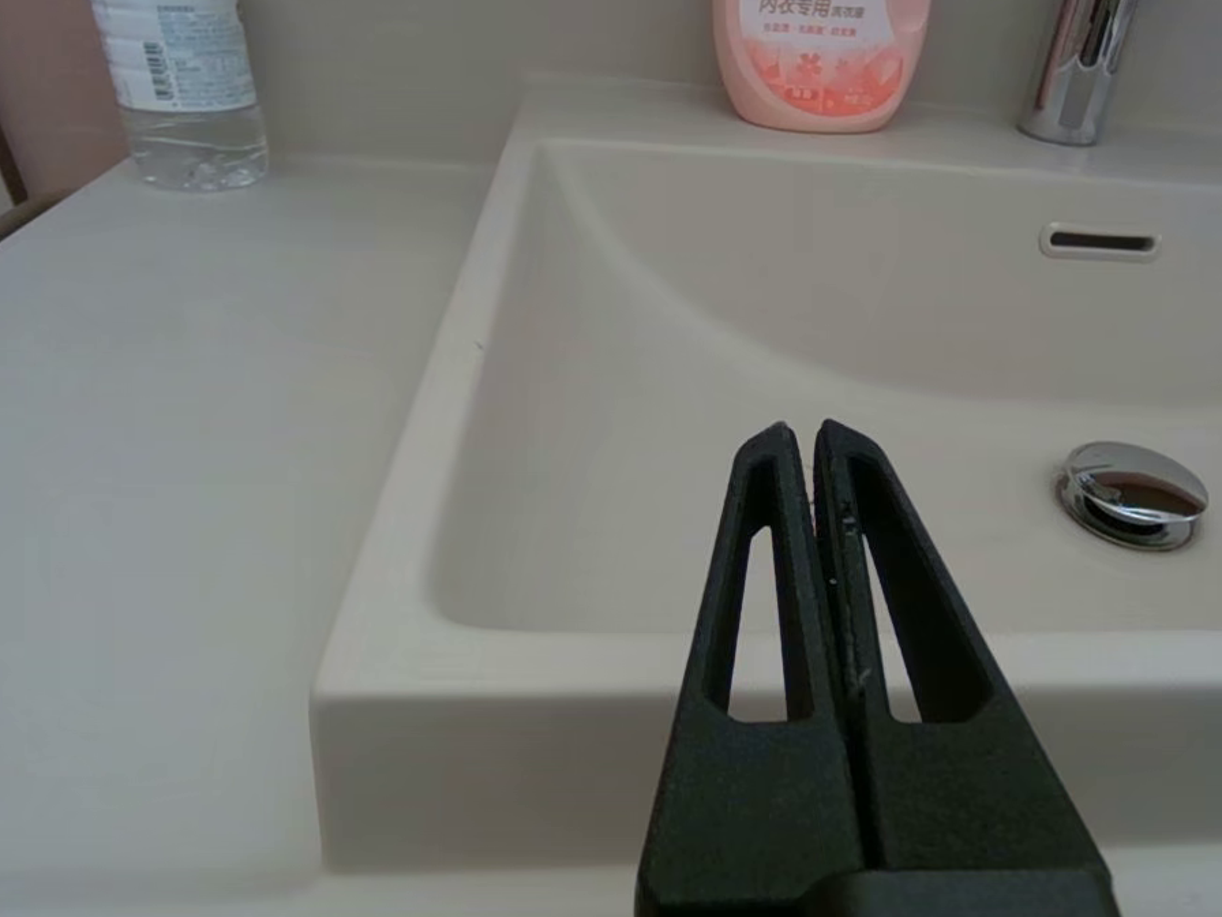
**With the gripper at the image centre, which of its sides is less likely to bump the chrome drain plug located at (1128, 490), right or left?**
left

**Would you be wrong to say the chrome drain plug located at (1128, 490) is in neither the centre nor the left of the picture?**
no

